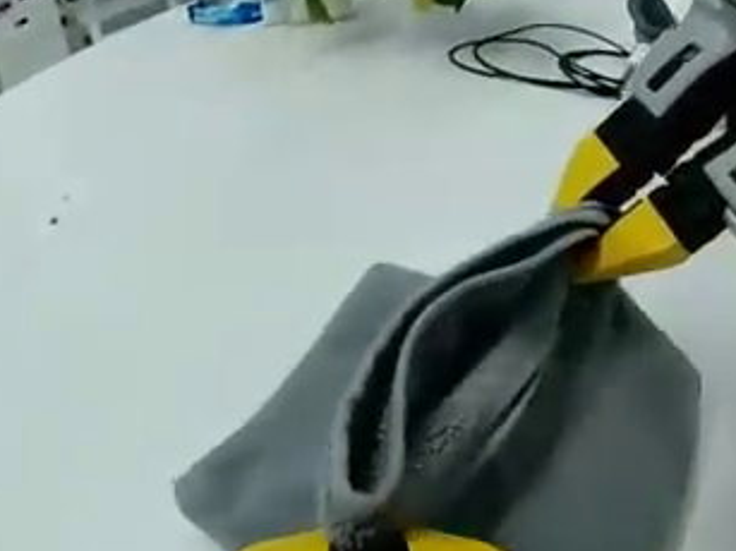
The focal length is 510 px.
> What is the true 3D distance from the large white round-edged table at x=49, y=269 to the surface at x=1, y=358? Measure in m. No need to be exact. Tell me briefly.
0.09 metres or so.
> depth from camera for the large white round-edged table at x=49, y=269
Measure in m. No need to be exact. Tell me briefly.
Approximately 0.35 metres.
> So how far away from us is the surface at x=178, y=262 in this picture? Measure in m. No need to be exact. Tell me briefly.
0.34 metres from the camera.
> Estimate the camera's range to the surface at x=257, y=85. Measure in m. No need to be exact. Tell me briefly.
Looks like 0.56 metres.
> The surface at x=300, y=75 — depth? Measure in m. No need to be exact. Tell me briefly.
Depth: 0.57 metres.
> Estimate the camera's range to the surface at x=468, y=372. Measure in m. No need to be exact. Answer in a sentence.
It's about 0.17 metres away.
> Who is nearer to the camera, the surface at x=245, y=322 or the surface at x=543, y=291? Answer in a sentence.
The surface at x=543, y=291 is closer.
